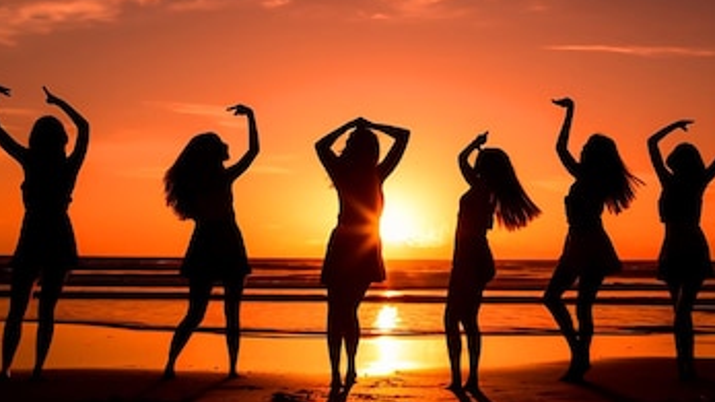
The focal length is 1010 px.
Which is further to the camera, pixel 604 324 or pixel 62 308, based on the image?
pixel 62 308

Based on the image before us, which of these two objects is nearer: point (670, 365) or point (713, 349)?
point (670, 365)

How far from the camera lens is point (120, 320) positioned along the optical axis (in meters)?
20.3

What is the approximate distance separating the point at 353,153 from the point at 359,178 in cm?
26

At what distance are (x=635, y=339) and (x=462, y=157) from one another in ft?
26.8

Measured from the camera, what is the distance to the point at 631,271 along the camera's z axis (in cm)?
6587

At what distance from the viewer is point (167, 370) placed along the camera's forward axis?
10587 millimetres

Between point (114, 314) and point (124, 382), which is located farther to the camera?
point (114, 314)

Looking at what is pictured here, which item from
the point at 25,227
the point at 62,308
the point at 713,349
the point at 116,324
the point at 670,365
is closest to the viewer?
the point at 25,227

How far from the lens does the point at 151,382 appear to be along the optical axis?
10381 millimetres

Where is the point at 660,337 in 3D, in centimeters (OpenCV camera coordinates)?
(528, 237, 1745)

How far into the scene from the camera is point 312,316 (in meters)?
22.1

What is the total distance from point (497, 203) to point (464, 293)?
40.6 inches

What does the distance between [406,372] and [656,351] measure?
194 inches

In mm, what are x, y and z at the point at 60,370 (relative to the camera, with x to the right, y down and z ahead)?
(-3326, 1895, 11445)

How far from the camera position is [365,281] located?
9.94 m

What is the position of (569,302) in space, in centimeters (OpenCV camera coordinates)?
(563, 268, 2656)

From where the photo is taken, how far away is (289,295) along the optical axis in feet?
103

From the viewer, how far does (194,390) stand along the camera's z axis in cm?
971

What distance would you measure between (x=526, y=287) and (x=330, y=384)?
2888 cm

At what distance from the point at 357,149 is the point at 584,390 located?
3.26 metres

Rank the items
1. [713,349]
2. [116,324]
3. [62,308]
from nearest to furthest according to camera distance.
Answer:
[713,349]
[116,324]
[62,308]

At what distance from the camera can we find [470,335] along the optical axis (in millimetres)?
10027
